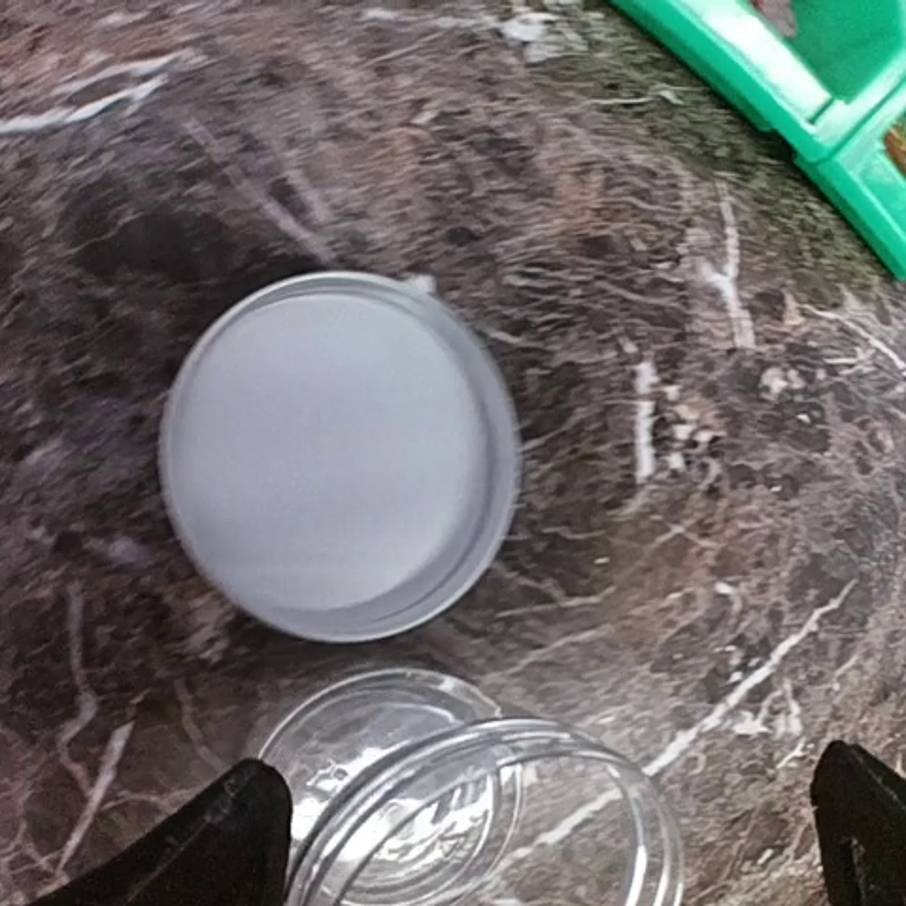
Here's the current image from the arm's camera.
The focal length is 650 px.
- In the image, to move the lid at 342,461 to the jar at 435,801, is the direction down or up?
- Down.
- Should the gripper move right or left so that it ends up closer to the lid at 342,461?
- Left.
- Which way should the gripper move sideways to get away from the jar at 435,801, left or right?
- Right.
